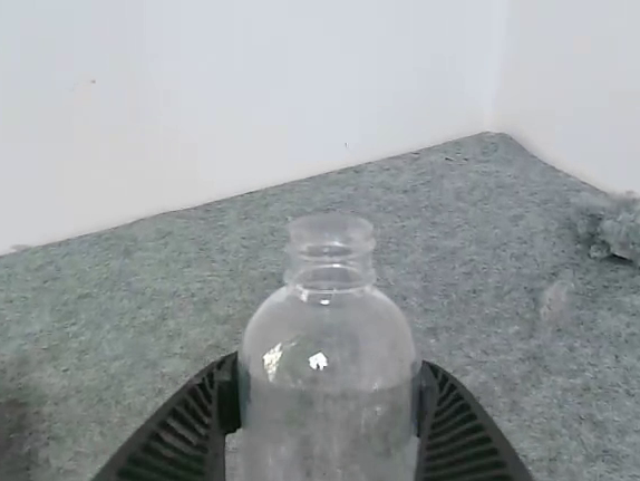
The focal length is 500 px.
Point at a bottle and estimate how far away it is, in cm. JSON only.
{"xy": [329, 365], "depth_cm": 11.2}
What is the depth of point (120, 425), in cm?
28.5
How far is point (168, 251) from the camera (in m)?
0.407
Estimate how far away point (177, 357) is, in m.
0.321
